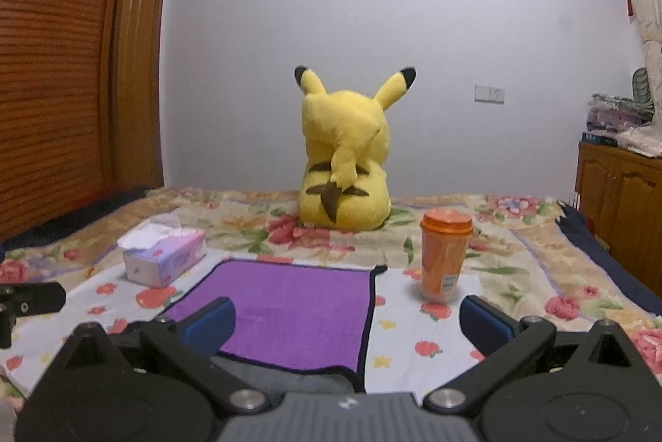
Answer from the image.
Which side edge of the image is the orange cup not close to, left or right? Answer in JSON. Answer: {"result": "left"}
To drag the orange cup toward the centre of the photo, which way should it be pulled, right or left? Answer in JSON. Answer: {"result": "left"}
Of the left or right border of the picture, which does the tissue box at column 154, row 267 sit nearer to? Answer in JSON. Answer: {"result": "left"}
